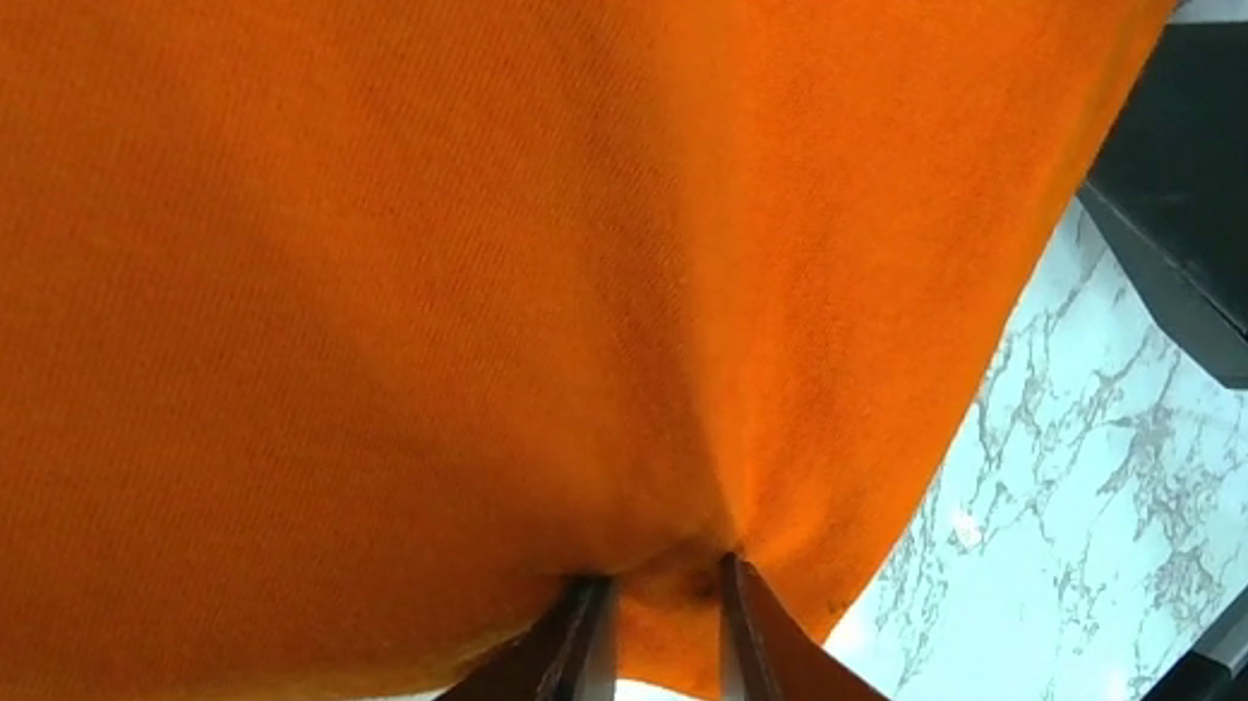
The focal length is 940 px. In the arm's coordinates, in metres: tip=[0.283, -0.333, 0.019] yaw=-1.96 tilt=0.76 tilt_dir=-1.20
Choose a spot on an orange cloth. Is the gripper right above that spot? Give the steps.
Orange cloth: at (387, 260)
Going straight down, the gripper lands at: (655, 583)
Error right in the picture ≈ -0.037 m
Error up in the picture ≈ 0.055 m
Picture right, in the arm's axes = (cos(yaw), sin(yaw)) = (cos(-1.96), sin(-1.96)) = (-0.379, -0.925)
Picture up, in the arm's axes = (-sin(yaw), cos(yaw)) = (0.925, -0.379)
Move = error right × picture right + error up × picture up = -0.037 × (-0.379, -0.925) + 0.055 × (0.925, -0.379) = (0.065, 0.013) m
Target = tip + move = (0.283, -0.333) + (0.065, 0.013) = (0.348, -0.320) m
Length of the move = √(0.065² + 0.013²) = 0.066 m
Lined up (within 0.02 m)? 0.066 ≥ 0.02, so no
